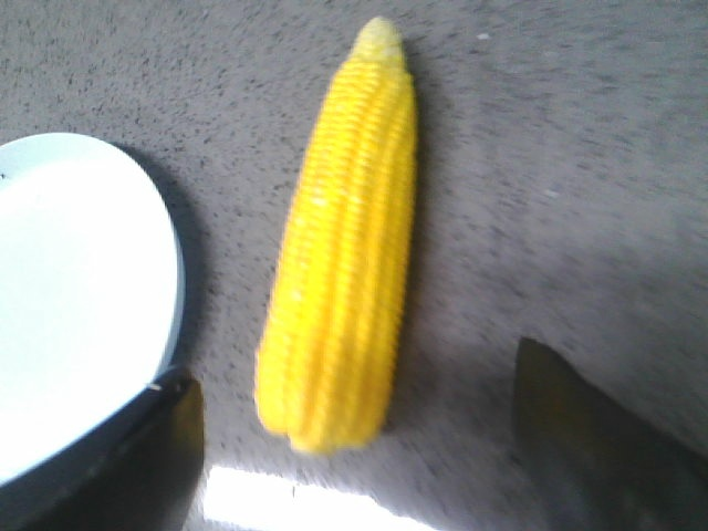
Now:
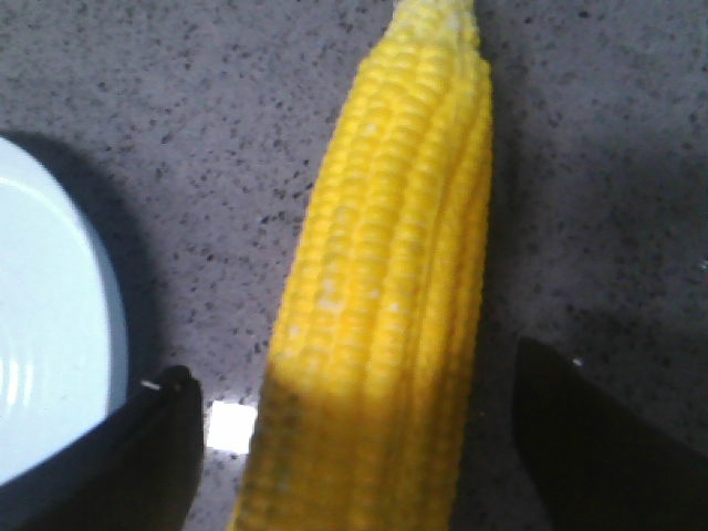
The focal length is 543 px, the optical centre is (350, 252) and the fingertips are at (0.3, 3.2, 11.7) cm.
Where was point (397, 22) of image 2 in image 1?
[353, 53]
